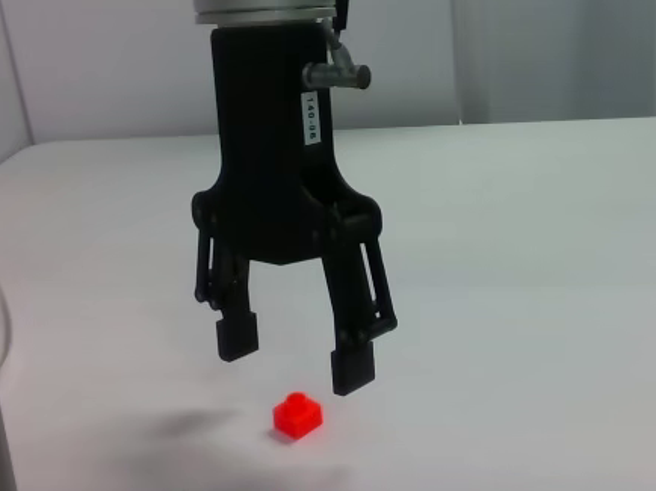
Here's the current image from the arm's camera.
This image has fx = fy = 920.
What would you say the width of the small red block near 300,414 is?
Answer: 0.7 in
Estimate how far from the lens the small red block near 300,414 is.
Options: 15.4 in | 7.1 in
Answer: 15.4 in
